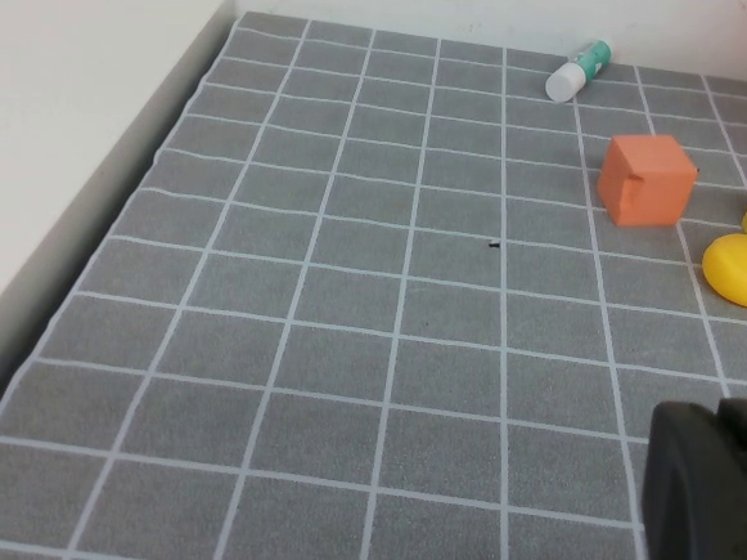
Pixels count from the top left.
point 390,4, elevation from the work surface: 0.02 m.
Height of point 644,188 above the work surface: 0.03 m.
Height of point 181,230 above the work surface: 0.00 m.
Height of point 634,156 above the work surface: 0.04 m.
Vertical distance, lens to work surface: 0.25 m.
